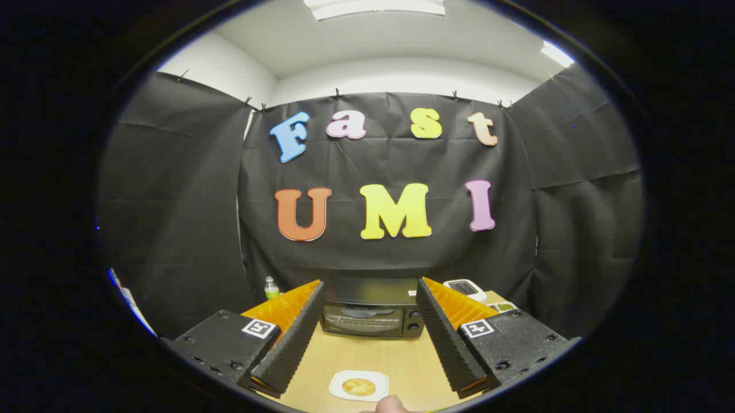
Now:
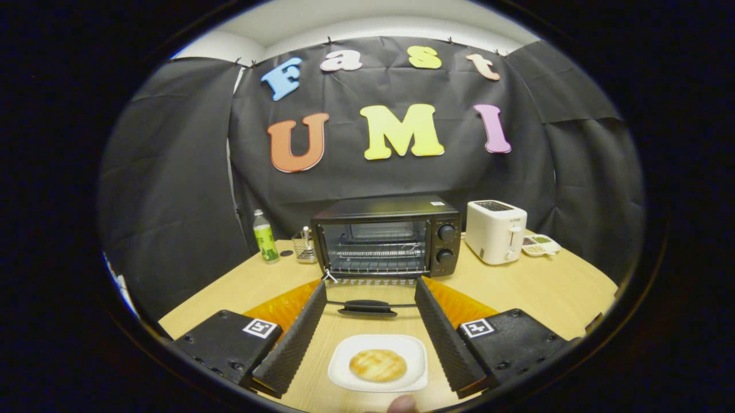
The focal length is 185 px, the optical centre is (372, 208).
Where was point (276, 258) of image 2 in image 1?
hidden
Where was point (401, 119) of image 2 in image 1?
[395, 200]
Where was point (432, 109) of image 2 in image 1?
[425, 189]
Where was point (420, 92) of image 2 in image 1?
[416, 169]
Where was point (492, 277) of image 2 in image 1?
hidden
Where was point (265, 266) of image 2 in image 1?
hidden
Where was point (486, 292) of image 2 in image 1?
hidden
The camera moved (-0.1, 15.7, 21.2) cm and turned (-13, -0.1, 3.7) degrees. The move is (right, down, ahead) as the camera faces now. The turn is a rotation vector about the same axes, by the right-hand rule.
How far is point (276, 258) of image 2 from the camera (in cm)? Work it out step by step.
In image 1: hidden, so can't triangulate
Depth ≈ 54.6 cm
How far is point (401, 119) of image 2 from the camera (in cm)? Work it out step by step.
In image 1: (395, 200)
Lens distortion: too large to triangulate
Depth ≈ 72.7 cm
